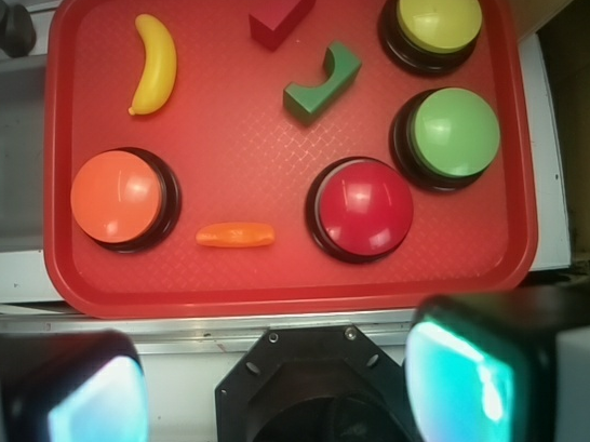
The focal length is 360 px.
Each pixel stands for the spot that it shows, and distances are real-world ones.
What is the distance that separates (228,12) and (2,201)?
10.26 inches

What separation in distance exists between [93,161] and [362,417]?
0.254 meters

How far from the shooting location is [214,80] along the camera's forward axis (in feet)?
0.998

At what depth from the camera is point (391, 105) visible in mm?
308

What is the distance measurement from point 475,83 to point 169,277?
31.4 cm

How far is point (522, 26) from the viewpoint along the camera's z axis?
308 mm

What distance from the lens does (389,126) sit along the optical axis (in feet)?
1.005

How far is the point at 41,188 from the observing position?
0.957ft

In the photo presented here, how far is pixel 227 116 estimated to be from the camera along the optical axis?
30.2 cm

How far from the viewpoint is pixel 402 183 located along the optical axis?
282 millimetres

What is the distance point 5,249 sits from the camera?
11.25 inches

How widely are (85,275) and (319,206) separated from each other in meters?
0.201

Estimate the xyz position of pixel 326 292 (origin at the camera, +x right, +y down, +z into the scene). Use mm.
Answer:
(26, 58, 289)

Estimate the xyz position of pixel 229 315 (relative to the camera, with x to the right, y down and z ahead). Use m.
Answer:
(-0.052, 0.075, 0.281)

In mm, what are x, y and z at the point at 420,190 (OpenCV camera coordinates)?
(106, -26, 303)

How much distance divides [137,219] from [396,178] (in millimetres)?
198

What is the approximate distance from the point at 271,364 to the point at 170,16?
0.309 m

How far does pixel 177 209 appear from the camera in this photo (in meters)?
0.286
